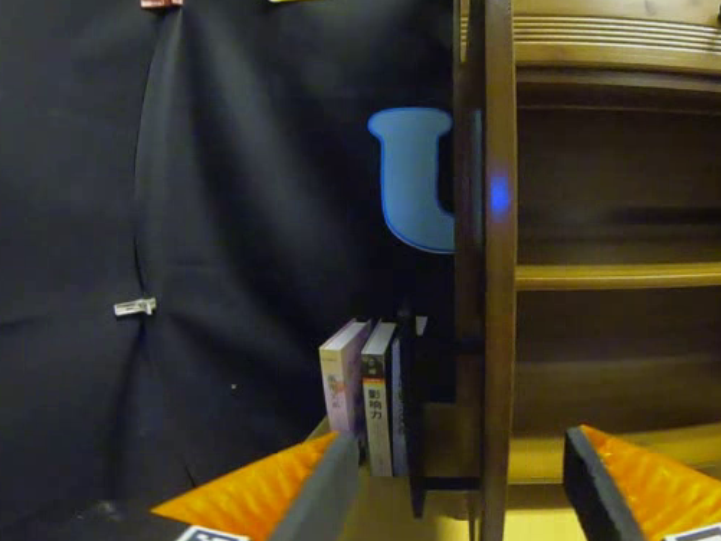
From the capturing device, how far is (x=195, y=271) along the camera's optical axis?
948 mm

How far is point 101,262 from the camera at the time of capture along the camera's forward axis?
791 millimetres

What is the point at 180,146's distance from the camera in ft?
2.931

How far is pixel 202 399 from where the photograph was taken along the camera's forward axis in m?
1.008

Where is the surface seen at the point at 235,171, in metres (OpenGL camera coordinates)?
(-0.265, 0.221, -0.908)

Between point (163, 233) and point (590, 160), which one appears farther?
point (163, 233)

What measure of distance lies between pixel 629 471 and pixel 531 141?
703 mm

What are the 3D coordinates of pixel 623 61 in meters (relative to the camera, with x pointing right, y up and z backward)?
(0.240, 0.222, -0.336)

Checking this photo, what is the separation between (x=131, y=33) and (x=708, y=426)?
1.284 meters

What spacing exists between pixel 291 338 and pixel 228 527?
2.959 feet

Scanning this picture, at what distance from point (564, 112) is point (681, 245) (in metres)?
0.320

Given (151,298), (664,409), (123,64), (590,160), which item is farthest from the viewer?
(151,298)

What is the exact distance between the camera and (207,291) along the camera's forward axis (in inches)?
37.82

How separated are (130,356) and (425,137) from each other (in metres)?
0.779

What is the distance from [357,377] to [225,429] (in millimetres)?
578

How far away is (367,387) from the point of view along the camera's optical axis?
0.621m

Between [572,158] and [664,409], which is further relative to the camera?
[572,158]

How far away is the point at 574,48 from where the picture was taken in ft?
1.141

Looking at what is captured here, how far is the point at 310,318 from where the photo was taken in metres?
0.962

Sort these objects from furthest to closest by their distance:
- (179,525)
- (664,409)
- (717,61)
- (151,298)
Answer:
(151,298), (664,409), (717,61), (179,525)

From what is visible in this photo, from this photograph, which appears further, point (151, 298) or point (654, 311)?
point (151, 298)

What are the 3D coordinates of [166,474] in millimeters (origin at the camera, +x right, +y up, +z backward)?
(-489, -555, -939)

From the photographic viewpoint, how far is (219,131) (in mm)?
888
